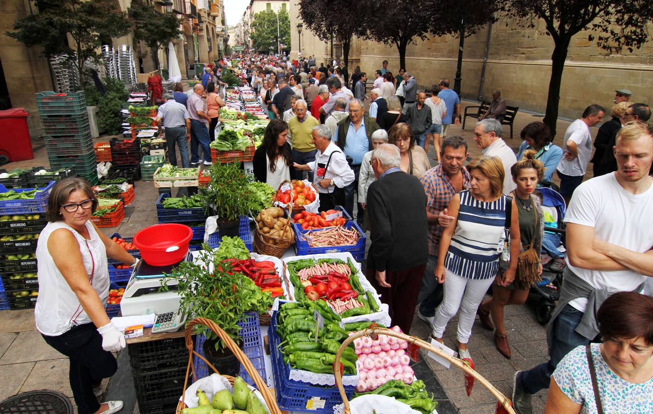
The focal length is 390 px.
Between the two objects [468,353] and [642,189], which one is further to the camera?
[468,353]

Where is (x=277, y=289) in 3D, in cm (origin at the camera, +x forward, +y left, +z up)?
(350, 44, -73)

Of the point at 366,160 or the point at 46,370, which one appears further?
the point at 366,160

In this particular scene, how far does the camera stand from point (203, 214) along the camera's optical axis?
18.4 ft

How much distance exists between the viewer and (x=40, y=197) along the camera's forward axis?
193 inches

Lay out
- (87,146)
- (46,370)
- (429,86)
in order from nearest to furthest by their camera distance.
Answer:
(46,370) < (87,146) < (429,86)

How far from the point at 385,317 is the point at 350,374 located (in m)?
0.92

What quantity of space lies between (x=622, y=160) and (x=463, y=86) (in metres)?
23.3

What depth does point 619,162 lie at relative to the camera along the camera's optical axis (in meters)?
2.68

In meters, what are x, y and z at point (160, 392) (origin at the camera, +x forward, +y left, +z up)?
(3.15, 1.33, -1.48)

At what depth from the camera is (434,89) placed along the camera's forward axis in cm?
1019

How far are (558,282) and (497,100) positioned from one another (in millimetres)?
9449

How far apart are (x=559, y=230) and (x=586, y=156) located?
2.58 m

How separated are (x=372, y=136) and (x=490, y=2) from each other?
7.40 meters

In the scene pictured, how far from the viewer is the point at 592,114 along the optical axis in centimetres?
632

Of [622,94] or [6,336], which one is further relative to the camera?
[622,94]

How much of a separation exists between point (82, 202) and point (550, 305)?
4960mm

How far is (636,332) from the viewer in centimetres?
183

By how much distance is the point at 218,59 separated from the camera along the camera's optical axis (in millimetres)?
60125

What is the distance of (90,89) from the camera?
46.3 feet

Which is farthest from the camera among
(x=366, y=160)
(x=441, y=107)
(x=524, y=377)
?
(x=441, y=107)

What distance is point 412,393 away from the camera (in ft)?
8.65

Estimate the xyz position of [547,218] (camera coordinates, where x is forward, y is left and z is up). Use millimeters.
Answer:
(4949, -2790, -148)
